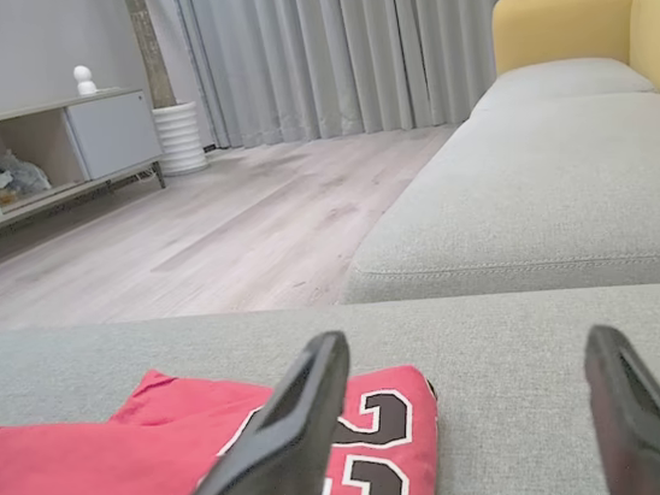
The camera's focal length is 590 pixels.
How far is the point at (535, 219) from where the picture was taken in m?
0.64
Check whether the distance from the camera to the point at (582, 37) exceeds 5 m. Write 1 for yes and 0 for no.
0
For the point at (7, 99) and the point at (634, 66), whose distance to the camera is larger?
point at (7, 99)
